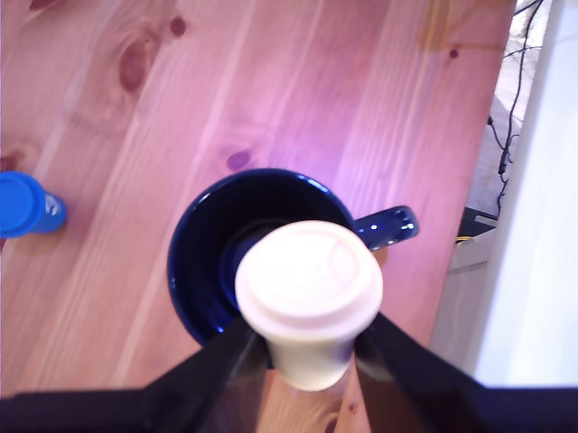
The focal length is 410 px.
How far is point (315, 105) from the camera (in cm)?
27.6
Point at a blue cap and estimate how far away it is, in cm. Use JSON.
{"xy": [24, 205], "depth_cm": 22.1}
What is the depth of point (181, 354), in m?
0.254
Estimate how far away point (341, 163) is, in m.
0.271
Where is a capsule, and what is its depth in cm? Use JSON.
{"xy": [308, 287], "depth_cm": 9.6}
